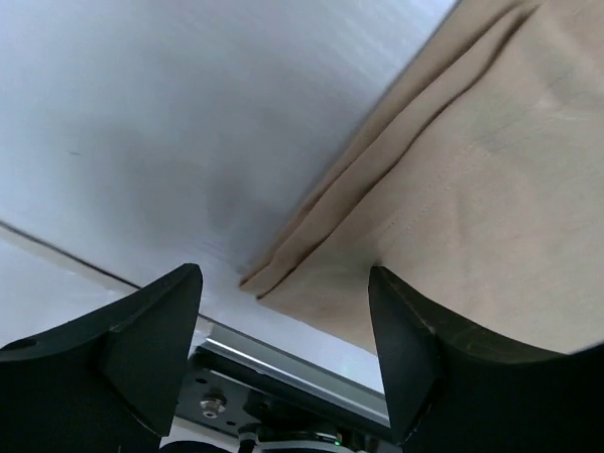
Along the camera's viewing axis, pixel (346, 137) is 12.0cm out.
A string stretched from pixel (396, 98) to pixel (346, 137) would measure 1.8cm.
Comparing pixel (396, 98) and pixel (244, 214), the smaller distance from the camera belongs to pixel (396, 98).
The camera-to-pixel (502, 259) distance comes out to 14.6cm.
